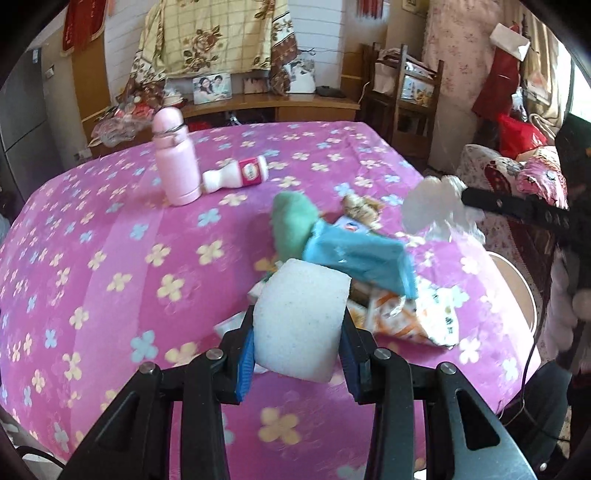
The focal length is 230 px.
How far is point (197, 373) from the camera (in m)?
0.06
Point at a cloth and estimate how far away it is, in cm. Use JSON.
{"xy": [122, 279], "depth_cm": 25.1}
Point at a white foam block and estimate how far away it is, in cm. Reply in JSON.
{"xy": [300, 305], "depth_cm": 9.6}
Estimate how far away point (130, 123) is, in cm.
93.1
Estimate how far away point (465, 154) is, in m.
0.75
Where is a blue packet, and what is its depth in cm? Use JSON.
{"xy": [376, 260], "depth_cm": 21.4}
